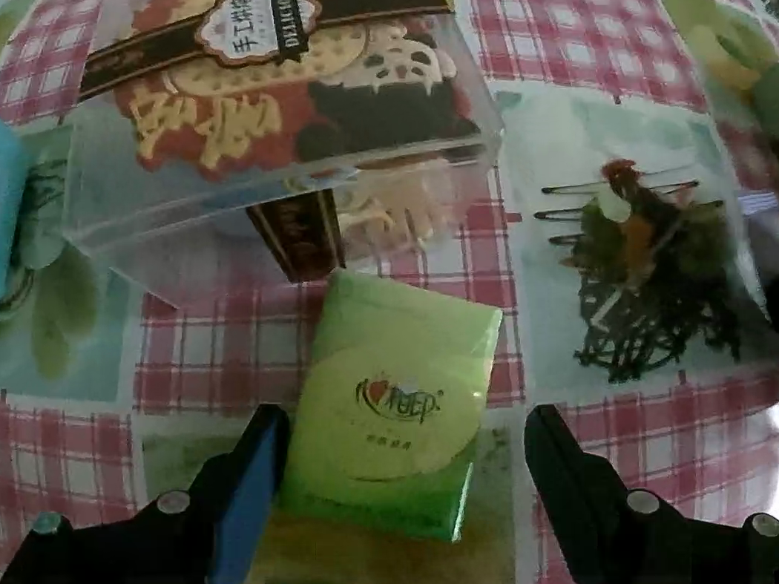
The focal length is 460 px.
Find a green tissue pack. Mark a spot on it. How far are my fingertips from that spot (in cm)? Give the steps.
Where the fingertips would meet: pixel (403, 416), depth ≈ 13.1 cm
Green tissue pack: pixel (391, 404), depth ≈ 10.6 cm
Ahead = object depth - fingertip depth = 10.6 - 13.1 = -2.5 cm
Right of the fingertips ≈ -0.3 cm
Down from the fingertips ≈ -1.0 cm
Total distance = √(ahead² + right² + down²) = √((-2.5)² + (-0.3)² + (-1.0)²) = 2.7 cm
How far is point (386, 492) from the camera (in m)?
0.10
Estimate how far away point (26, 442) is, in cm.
11.2
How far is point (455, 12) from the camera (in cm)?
17.2
